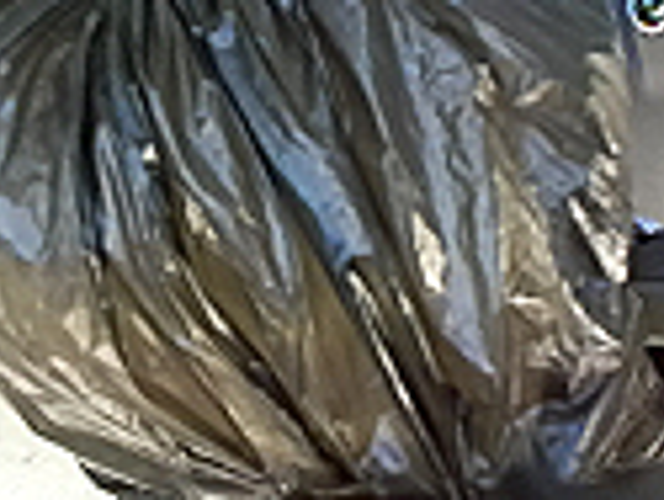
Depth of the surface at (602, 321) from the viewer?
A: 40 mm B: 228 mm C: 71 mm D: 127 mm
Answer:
D
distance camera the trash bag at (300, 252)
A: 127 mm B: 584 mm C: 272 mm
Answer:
A
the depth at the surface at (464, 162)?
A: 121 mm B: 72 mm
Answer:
A
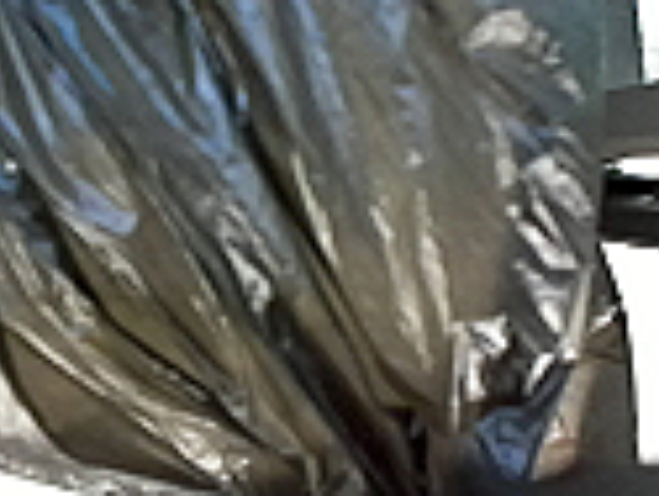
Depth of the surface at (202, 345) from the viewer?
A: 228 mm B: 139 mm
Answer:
B
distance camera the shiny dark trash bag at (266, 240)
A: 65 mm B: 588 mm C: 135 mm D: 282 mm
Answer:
C
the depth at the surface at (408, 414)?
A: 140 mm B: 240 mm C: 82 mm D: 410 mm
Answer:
A
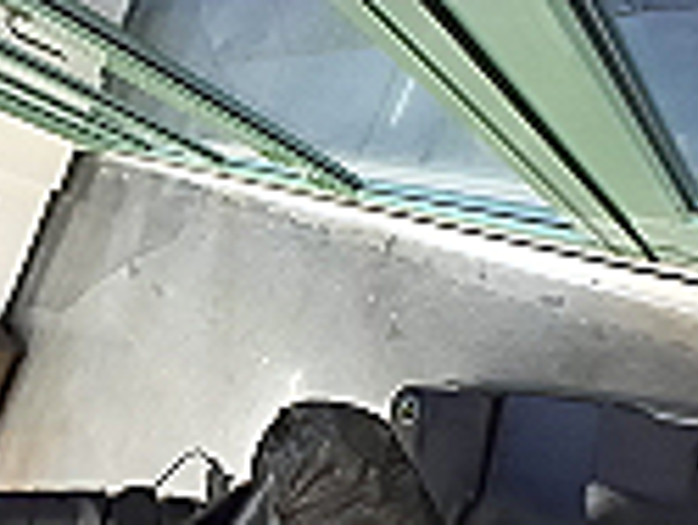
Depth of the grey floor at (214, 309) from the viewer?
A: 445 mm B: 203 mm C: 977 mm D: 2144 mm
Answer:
D
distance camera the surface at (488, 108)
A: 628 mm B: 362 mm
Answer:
A
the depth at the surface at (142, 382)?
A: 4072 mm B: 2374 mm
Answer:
B
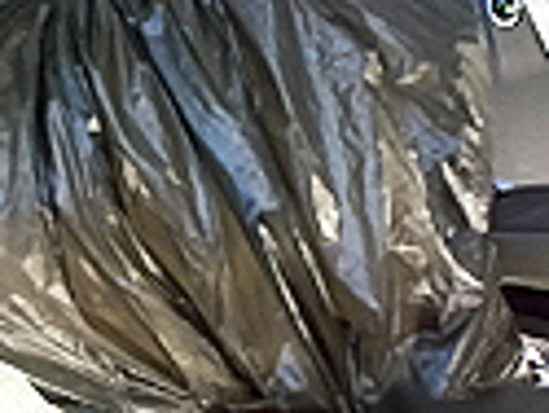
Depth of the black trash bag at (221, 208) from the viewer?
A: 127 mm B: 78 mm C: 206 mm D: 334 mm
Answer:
A
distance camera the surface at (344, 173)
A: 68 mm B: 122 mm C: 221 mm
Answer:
B
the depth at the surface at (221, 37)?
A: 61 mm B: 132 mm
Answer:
B
